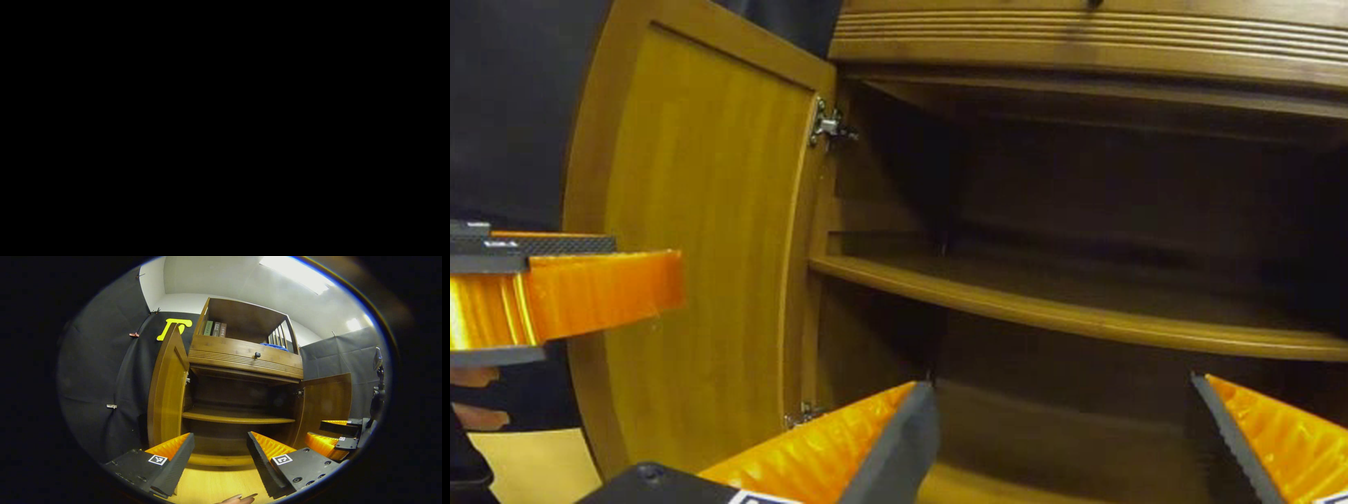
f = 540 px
the spot at (741, 395)/the wooden shoe cabinet seen at (1119, 19) closer to camera:
The wooden shoe cabinet seen at (1119, 19)
range to the spot at (680, 248):
0.404 m
range to the spot at (721, 273):
0.453 m
